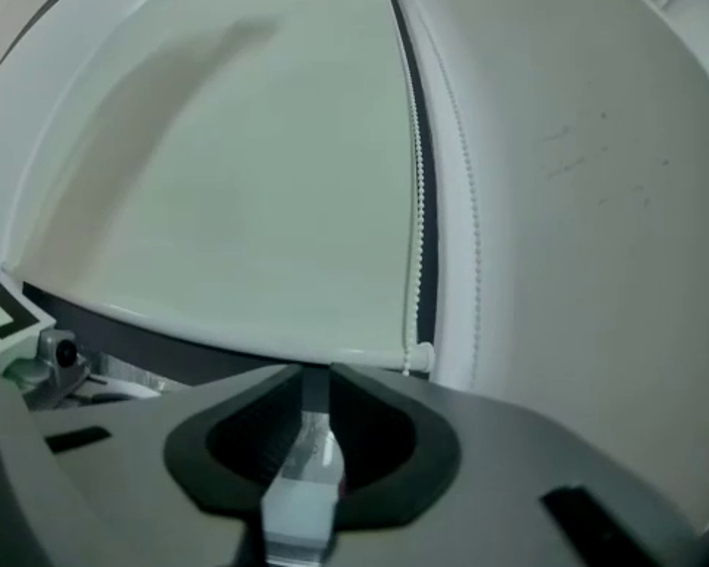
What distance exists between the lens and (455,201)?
19.9 cm

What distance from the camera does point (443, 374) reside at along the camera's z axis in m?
0.200

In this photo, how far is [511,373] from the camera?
148 mm

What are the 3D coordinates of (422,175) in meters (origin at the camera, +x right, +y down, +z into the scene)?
(0.078, -0.115, 0.226)

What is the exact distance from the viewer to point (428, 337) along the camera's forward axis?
0.221m

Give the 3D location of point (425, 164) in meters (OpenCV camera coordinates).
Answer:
(0.084, -0.131, 0.227)

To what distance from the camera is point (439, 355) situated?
21.1cm

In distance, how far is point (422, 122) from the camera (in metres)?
0.229

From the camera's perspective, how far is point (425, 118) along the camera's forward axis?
9.04 inches

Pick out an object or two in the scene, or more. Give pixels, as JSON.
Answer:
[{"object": "blind", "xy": [230, 162]}, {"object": "chain", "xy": [419, 178]}]

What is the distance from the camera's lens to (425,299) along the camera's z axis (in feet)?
0.728
